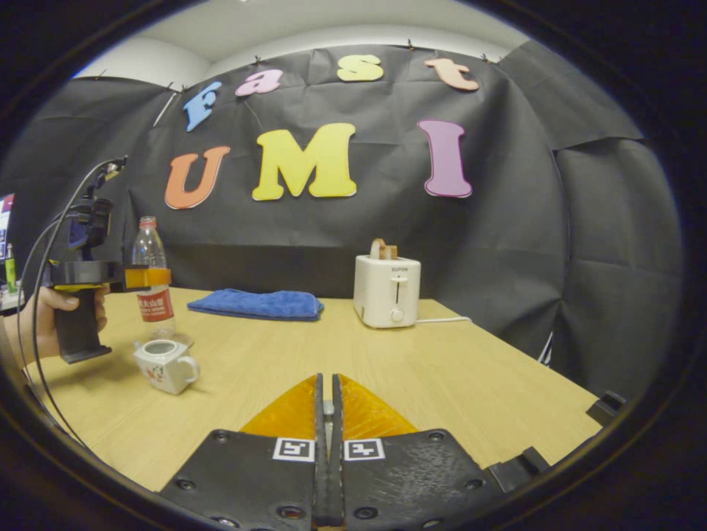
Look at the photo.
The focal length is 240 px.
Prompt: Order the surface at 149,249 and the pale wood-grain table at 328,354 by distance to the camera: which is closest?
Response: The surface at 149,249

Prompt: Tell me how far it is between the pale wood-grain table at 328,354 and the folded blue cloth at 255,304. A rough figure will do.
Response: 28 cm

Prompt: What's the distance to the surface at 425,423 from the camera position? A rough figure will do.
Response: 19 cm

Prompt: Which is nearest the camera out of the surface at 196,359 and the surface at 416,358?
Response: The surface at 196,359

Prompt: checking depth order, the small white glazed teapot at 166,365 or the folded blue cloth at 255,304 nearer the camera?
Response: The small white glazed teapot

Prompt: Estimate the camera's range to the boxy cream toaster at 387,291. A rough figure will do.
Response: 49 cm

Prompt: Checking: how far is the surface at 455,244 from my camera right now? A rough figure will do.
Response: 67 cm

Prompt: Distance between the boxy cream toaster at 387,291 and the small white glazed teapot at 166,365 please
A rough figure will do.
Response: 42 cm

